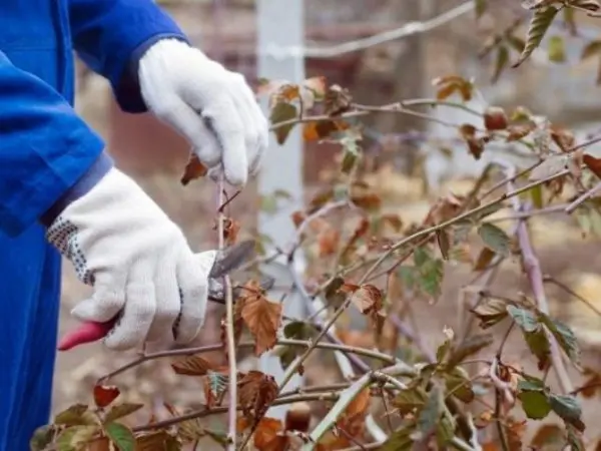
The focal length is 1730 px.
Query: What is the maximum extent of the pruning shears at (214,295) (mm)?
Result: Roughly 205 millimeters at its longest.
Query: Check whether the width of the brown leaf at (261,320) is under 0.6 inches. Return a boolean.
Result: false
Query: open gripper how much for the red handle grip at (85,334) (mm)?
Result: Best guess: 18 millimeters.
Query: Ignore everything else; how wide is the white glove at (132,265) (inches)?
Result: The white glove at (132,265): about 5 inches.
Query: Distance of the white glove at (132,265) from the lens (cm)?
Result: Somewhere near 154 centimeters.
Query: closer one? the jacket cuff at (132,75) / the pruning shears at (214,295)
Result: The closer one is the pruning shears.
